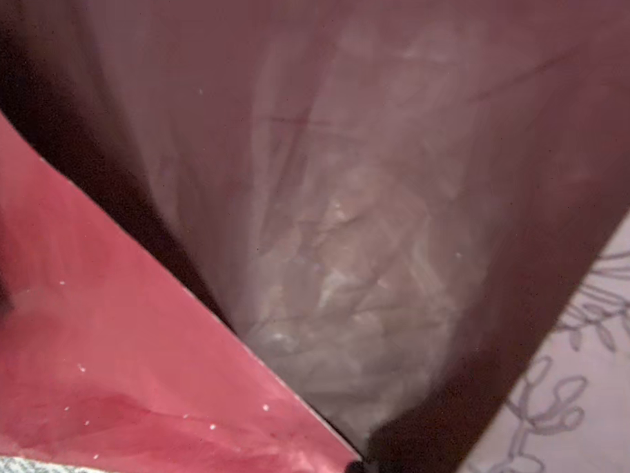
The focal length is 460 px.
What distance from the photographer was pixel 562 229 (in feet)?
0.225

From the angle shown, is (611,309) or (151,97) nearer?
(611,309)

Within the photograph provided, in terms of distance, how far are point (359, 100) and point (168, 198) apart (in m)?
0.048

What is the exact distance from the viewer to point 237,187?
94 mm

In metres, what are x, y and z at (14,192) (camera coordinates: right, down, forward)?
(-0.075, -0.011, 0.130)

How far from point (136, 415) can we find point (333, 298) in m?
0.077

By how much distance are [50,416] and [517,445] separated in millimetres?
143

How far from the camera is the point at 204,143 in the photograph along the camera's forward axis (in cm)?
9.5

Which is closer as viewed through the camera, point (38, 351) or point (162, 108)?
point (162, 108)

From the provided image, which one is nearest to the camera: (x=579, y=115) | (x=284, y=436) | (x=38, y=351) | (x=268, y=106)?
(x=579, y=115)

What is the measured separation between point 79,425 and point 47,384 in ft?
0.052

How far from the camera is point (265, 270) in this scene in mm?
98

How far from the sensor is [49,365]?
152 millimetres

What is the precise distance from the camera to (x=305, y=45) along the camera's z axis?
79mm

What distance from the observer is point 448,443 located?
0.286 ft

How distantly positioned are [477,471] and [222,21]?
91mm

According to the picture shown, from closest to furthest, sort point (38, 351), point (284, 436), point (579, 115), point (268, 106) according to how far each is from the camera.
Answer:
point (579, 115) → point (268, 106) → point (284, 436) → point (38, 351)

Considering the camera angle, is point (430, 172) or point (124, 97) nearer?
point (430, 172)

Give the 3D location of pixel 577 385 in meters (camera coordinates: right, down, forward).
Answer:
(0.044, 0.023, 0.072)

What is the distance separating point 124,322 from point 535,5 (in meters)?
0.114

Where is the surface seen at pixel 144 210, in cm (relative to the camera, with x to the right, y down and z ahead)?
(-3.7, -0.6, 10.9)

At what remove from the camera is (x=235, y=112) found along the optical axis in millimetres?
89

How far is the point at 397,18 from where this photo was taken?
0.231 feet
